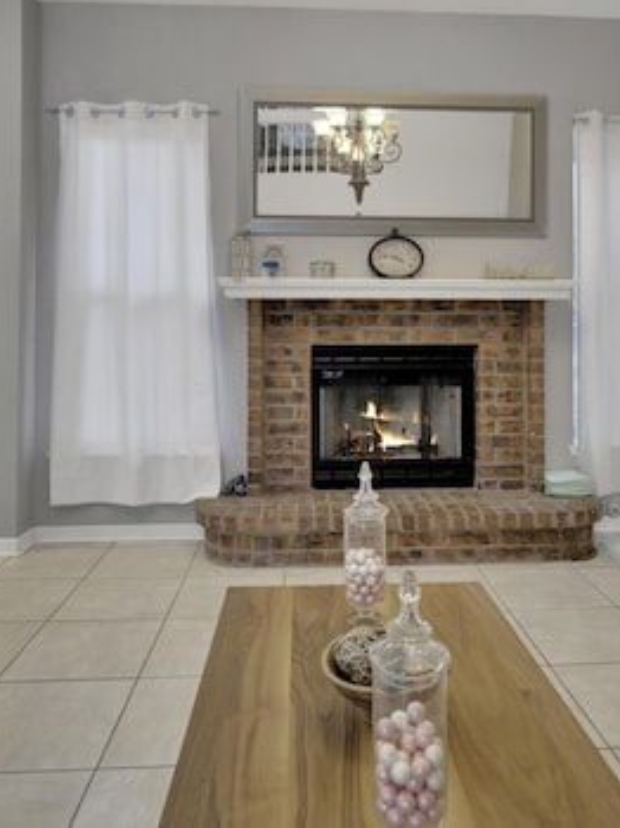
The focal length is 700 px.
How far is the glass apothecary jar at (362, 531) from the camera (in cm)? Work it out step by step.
Endpoints: (365, 461), (364, 619)
Actual span ≈ 37.7 cm
Span in the image = √((365 - 364)² + (619 - 461)²) = 158 px
Depth = focal length · actual span / span in the image = 700 · 37.7 / 158 = 167.0 cm
